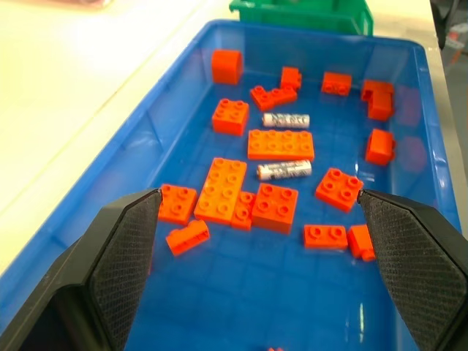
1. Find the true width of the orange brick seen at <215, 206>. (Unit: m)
Something like 0.030 m.
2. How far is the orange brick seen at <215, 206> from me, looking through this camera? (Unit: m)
Approximately 0.227 m.
